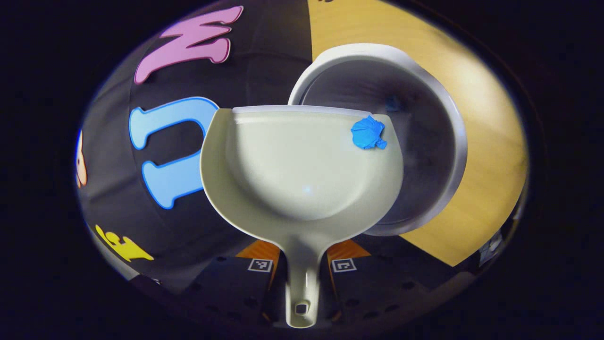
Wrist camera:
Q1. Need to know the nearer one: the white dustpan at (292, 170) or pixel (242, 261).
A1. pixel (242, 261)

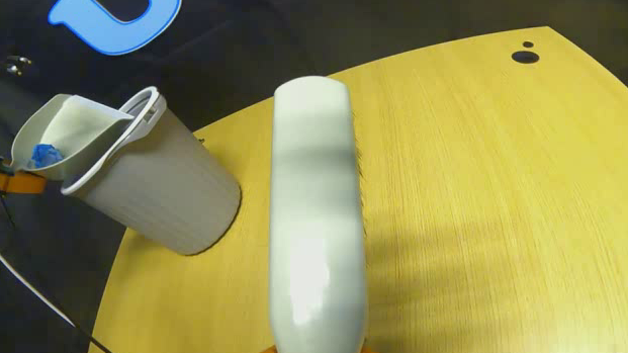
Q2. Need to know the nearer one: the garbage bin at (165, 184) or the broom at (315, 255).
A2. the broom

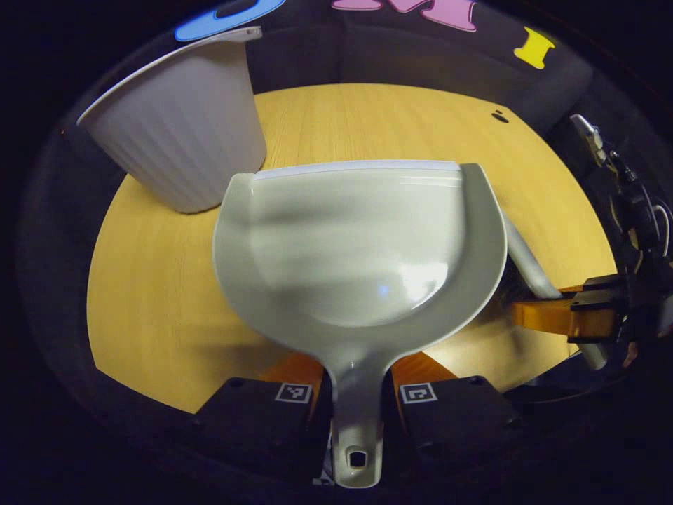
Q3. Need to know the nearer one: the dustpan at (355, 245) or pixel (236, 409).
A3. pixel (236, 409)

